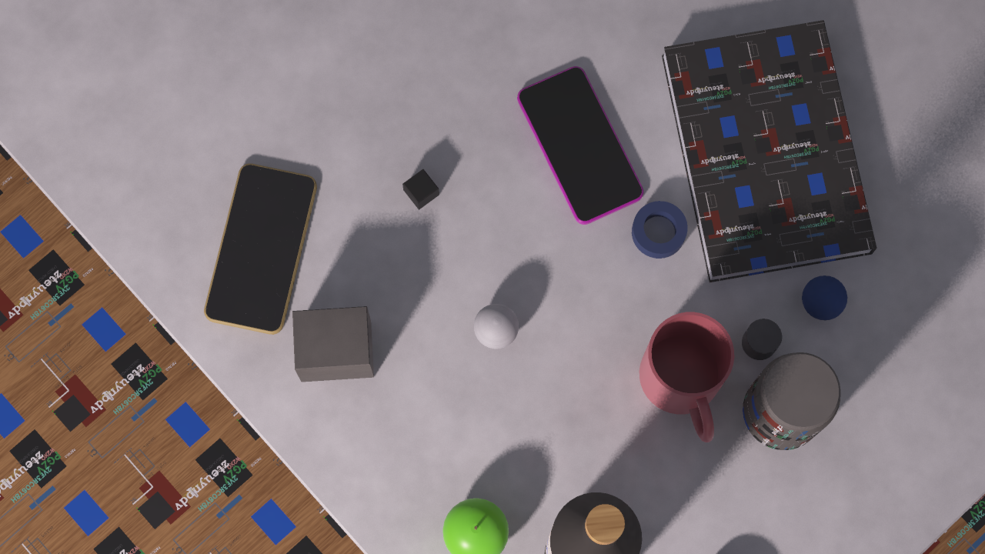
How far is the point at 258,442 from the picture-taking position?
2477 millimetres

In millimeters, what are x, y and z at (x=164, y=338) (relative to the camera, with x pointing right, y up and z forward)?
(-434, -82, 2508)

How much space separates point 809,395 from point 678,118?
32.6 cm

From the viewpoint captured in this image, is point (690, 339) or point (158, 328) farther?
point (158, 328)

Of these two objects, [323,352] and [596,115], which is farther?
[596,115]

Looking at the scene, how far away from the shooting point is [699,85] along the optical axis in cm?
185.0

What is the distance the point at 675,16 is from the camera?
1893mm

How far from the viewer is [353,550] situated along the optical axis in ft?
8.024

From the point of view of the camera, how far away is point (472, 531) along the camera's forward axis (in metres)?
1.719

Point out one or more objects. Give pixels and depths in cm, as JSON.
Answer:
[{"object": "cube", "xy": [421, 189], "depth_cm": 182.5}]

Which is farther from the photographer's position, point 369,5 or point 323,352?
point 369,5

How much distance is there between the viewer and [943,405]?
1805mm

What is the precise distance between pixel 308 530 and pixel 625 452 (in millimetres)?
770

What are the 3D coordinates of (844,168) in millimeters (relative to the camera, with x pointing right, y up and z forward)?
(340, 105, 1832)

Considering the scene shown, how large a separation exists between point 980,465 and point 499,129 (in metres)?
0.562

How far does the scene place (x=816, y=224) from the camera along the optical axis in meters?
1.819

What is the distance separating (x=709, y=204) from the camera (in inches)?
71.75

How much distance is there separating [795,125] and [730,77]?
0.079 metres
